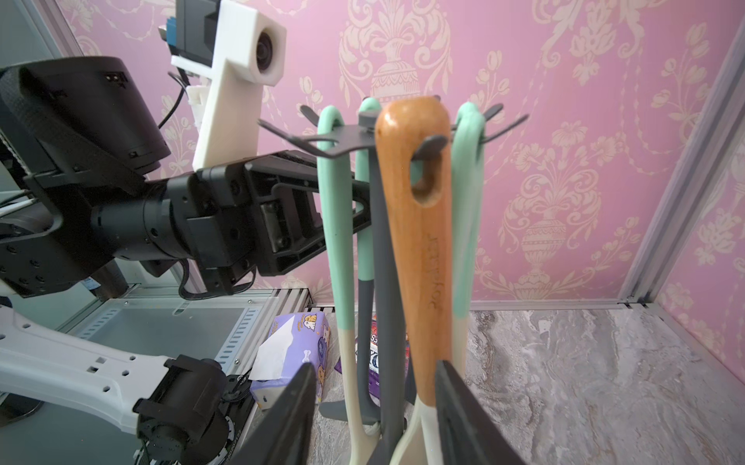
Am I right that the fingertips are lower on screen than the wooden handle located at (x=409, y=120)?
Yes.
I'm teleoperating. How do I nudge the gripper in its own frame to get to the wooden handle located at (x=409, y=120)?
0.3 inches to the right / 3.2 inches up / 0.3 inches forward.
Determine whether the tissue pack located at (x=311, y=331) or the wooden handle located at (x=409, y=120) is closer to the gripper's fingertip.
The wooden handle.
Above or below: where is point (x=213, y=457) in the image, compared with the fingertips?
Below.
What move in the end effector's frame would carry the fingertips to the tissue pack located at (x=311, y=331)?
4.4 inches to the left / 10.7 inches down / 10.7 inches forward.
